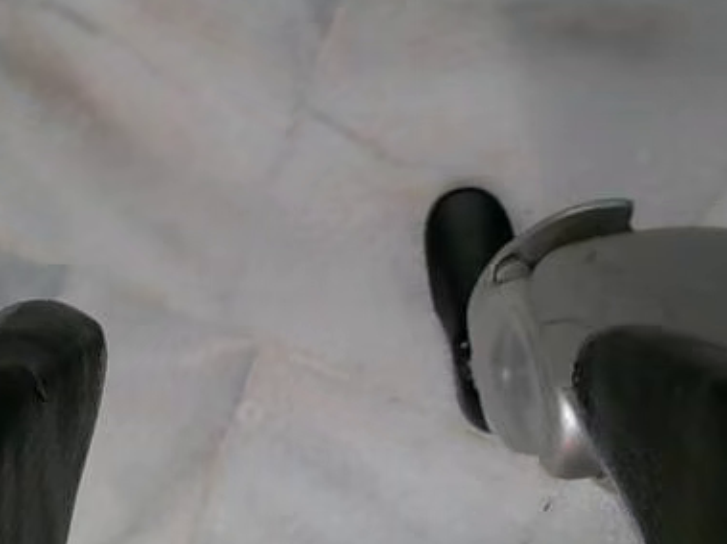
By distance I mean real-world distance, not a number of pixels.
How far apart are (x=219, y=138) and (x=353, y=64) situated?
0.389 ft

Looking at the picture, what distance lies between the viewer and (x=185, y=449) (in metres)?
0.644

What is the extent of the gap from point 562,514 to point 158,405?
34.1 cm

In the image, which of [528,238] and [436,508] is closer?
[528,238]

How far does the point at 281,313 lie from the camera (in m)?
0.624

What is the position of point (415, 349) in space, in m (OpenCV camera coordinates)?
(0.040, 0.062, 0.623)

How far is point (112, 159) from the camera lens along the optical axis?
0.615 metres

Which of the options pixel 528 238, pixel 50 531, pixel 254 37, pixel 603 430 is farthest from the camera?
pixel 254 37

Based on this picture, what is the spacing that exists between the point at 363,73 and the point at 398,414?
0.887ft

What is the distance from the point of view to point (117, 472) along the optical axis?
2.131 feet

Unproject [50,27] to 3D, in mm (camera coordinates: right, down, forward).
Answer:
(-249, -195, 606)

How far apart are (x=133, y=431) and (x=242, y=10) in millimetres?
356

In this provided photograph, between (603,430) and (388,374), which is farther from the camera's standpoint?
(388,374)

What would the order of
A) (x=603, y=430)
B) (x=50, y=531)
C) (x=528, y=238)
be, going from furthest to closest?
1. (x=528, y=238)
2. (x=603, y=430)
3. (x=50, y=531)

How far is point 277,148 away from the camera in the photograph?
60.6cm

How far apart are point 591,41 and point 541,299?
0.386 m

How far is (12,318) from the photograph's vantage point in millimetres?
86

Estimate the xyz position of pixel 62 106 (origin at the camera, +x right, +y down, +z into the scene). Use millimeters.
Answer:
(-243, -134, 612)

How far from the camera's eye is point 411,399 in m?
0.629

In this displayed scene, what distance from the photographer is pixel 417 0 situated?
589 millimetres

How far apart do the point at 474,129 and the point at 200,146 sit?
213 mm

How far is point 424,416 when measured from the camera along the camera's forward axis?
0.630 m

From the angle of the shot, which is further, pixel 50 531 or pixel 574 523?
pixel 574 523
